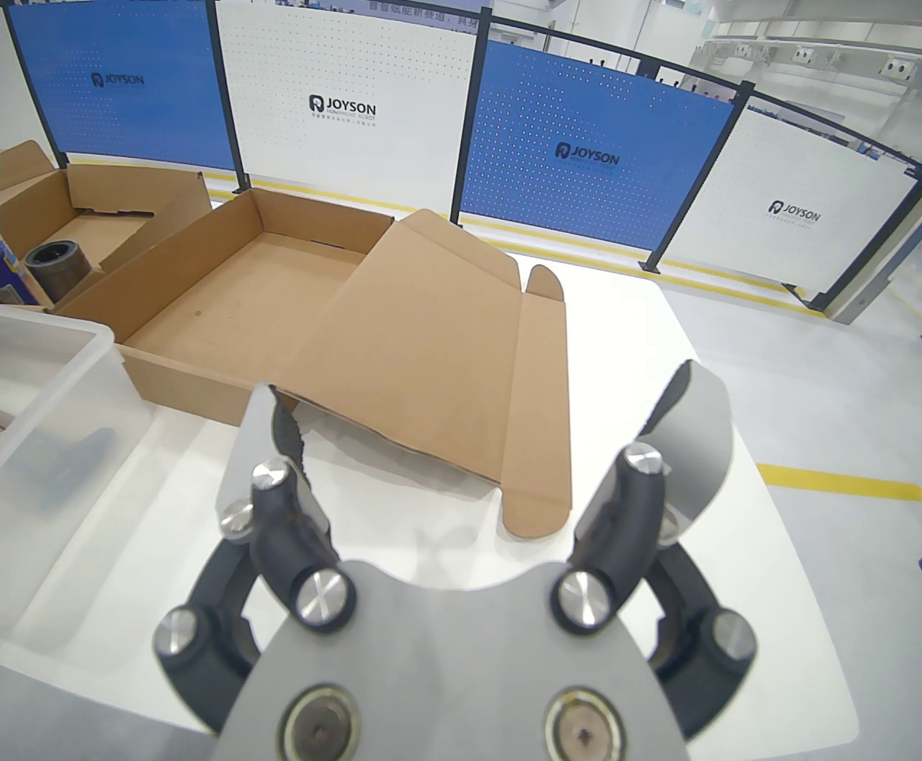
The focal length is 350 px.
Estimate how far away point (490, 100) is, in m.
1.911
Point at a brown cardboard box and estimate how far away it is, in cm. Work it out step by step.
Position in the image: (408, 328)
Endpoints: (145, 252), (569, 408)
Size in the image = √((569 - 145)² + (408 - 252)²) = 452 px
Real size ≈ 48.4 cm
Distance = focal length · real size / size in the image = 350 · 48.4 / 452 = 37.5 cm
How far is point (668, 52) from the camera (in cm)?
226.0
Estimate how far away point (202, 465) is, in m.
0.272
